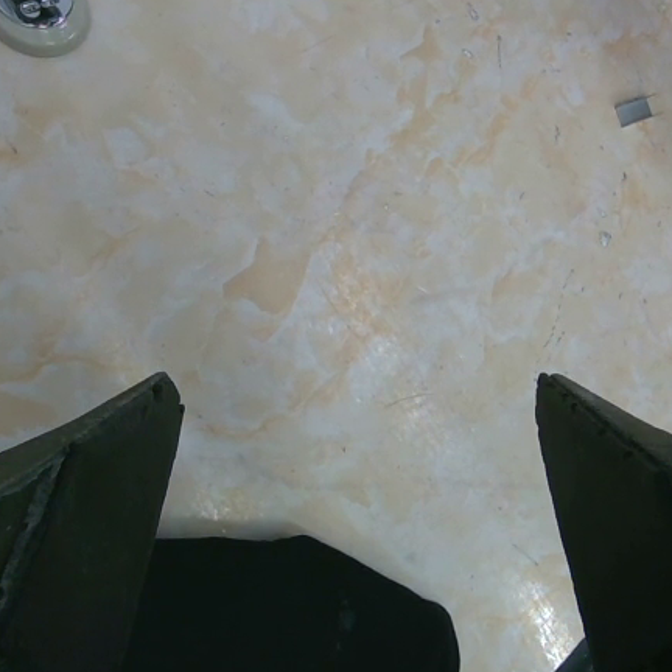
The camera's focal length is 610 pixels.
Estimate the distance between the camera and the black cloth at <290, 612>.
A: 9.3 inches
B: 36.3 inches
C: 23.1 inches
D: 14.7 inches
A: 9.3 inches
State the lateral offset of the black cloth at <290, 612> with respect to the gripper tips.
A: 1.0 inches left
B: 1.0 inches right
A: 1.0 inches left
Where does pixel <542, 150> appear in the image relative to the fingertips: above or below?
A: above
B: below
A: above
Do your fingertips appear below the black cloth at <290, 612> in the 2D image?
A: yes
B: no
B: no
